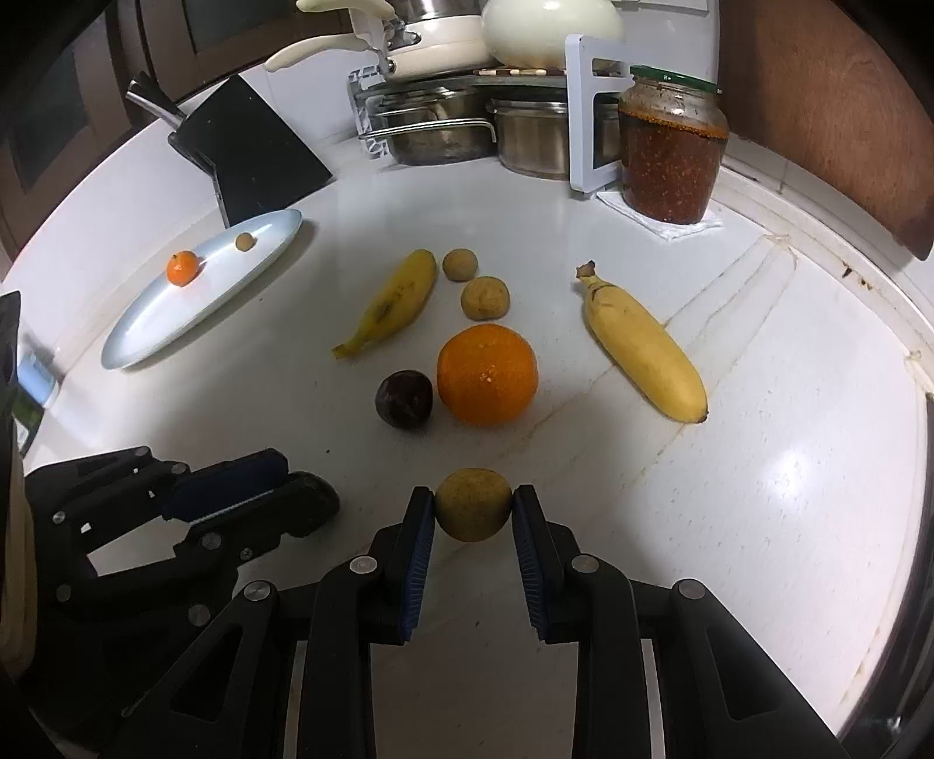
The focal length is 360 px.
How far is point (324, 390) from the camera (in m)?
0.196
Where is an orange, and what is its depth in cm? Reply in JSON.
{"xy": [488, 372], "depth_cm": 14.8}
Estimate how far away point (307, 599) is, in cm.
6.9
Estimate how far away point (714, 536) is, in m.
0.123
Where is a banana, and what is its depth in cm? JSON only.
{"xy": [620, 322], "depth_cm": 16.6}
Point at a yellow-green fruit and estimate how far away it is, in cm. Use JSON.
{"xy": [474, 499], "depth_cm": 11.4}
